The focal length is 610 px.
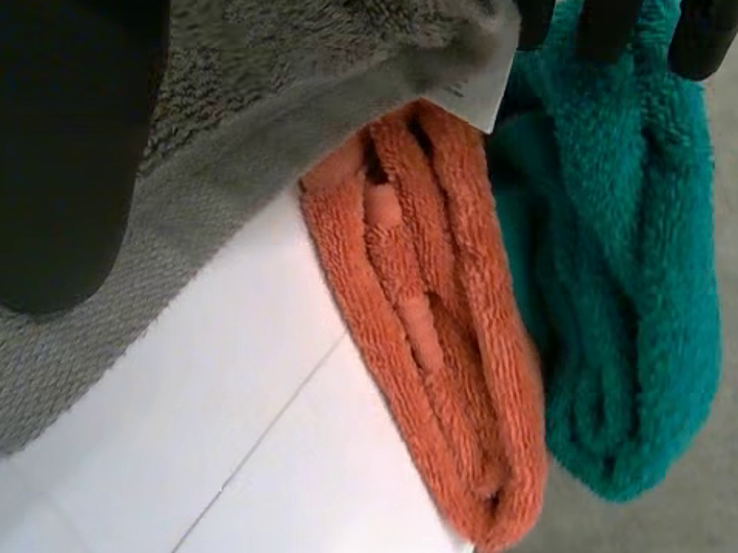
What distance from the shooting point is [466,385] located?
0.231 metres

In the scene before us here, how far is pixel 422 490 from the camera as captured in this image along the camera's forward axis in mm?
246

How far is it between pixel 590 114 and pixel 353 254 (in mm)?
93

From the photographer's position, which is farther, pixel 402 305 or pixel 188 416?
pixel 402 305

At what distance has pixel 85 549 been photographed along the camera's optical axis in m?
0.136

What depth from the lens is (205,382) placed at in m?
0.171

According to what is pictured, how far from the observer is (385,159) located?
21.4 centimetres

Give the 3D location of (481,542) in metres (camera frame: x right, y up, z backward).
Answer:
(0.046, -0.109, -0.246)

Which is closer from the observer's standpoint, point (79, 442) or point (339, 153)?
point (79, 442)

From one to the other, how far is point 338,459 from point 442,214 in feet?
0.304

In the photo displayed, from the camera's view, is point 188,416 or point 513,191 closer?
point 188,416

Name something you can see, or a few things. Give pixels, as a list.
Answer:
- towel (313, 39)

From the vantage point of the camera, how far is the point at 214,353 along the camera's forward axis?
17.5 centimetres

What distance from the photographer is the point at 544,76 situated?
17.3 cm

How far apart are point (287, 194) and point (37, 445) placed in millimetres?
111

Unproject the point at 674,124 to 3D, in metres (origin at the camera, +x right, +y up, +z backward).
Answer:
(0.083, 0.042, -0.159)

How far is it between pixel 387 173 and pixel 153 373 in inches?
4.11

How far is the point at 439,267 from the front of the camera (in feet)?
0.727
